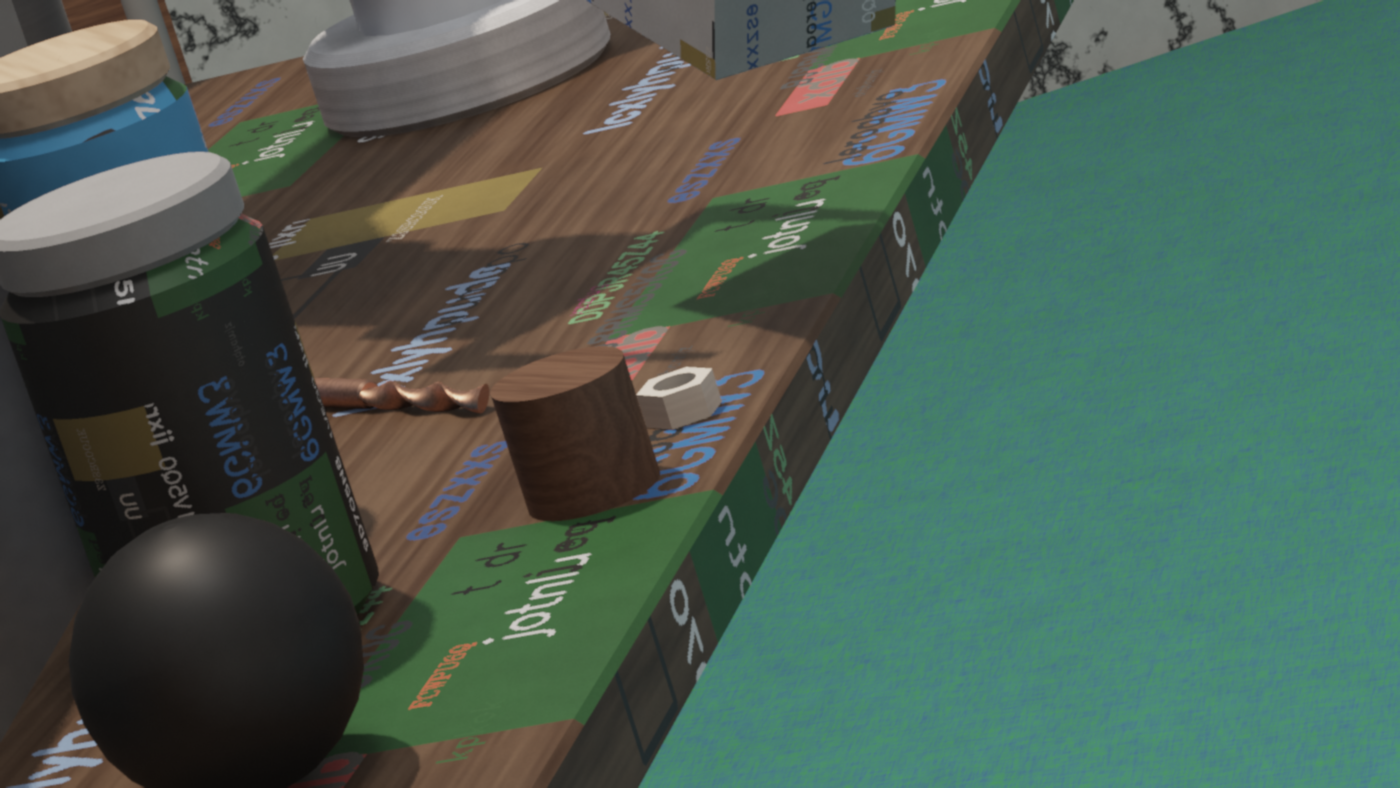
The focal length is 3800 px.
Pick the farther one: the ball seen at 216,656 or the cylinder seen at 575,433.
cylinder
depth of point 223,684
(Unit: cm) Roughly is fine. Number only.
83
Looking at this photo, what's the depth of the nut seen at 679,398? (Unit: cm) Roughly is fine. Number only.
104
